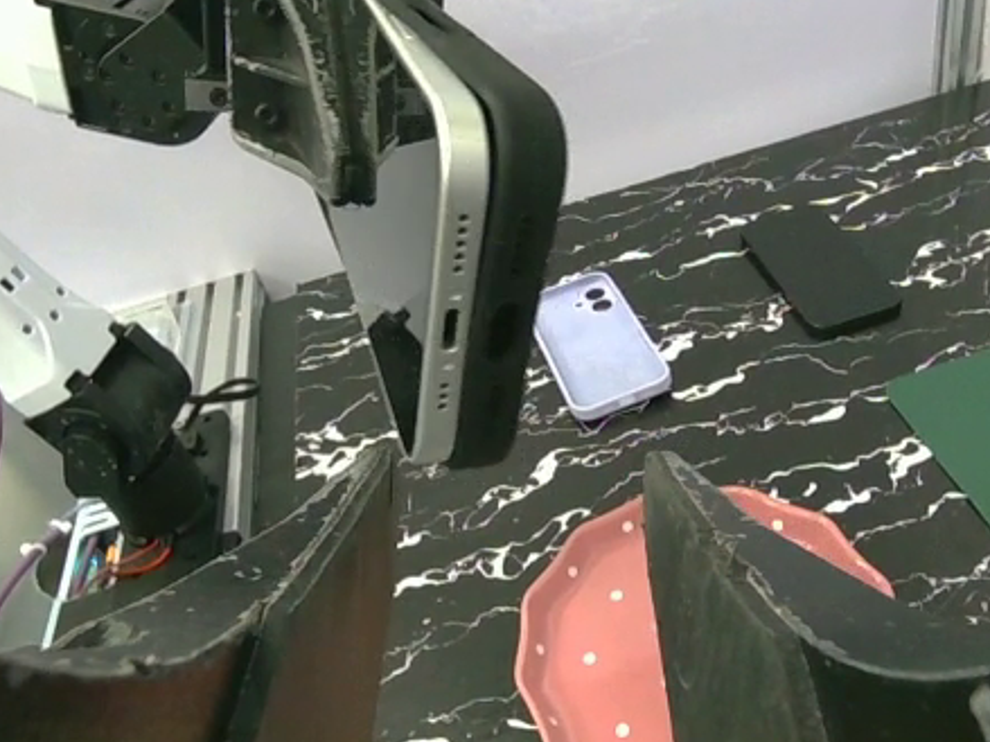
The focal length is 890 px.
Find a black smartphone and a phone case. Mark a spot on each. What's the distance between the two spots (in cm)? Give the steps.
Black smartphone: at (815, 262), depth ~ 68.8 cm
Phone case: at (607, 368), depth ~ 64.3 cm
Offset in the image plane ~ 18.5 cm
Depth offset = 68.8 - 64.3 = 4.5 cm
Distance = sqrt(offset in the image plane**2 + depth offset**2) = sqrt(18.5**2 + 4.5**2) = 19.0 cm
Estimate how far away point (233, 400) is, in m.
0.677
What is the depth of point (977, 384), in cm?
56.5
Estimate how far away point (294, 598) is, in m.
0.085
